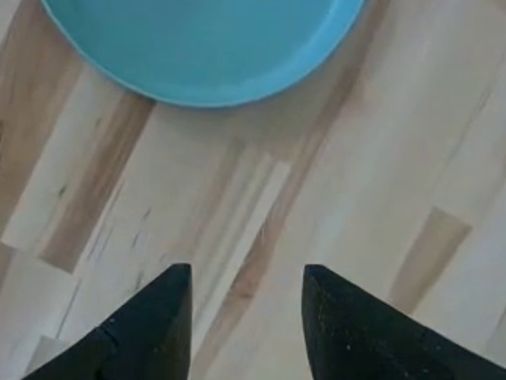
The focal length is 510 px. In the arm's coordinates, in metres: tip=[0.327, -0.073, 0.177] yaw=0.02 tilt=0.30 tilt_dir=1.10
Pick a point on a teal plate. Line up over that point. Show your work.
Teal plate: pixel (203, 0)
Where the gripper would land: (180, 206)
Offset right in the image ~ 0.013 m
Offset up in the image ~ 0.115 m
Image right, in the arm's axes = (cos(yaw), sin(yaw)) = (cos(0.02), sin(0.02)) = (1.000, 0.020)
Image up, in the arm's axes = (-sin(yaw), cos(yaw)) = (-0.020, 1.000)
Move = offset right * image right + offset up * image up = 0.013 * (1.000, 0.020) + 0.115 * (-0.020, 1.000) = (0.011, 0.115) m
Goal = tip + move = (0.327, -0.073) + (0.011, 0.115) = (0.338, 0.042) m
Distance to move = sqrt(0.011**2 + 0.115**2) = 0.116 m
Lined up before the move (within 0.02 m)? 0.116 >= 0.02, so no
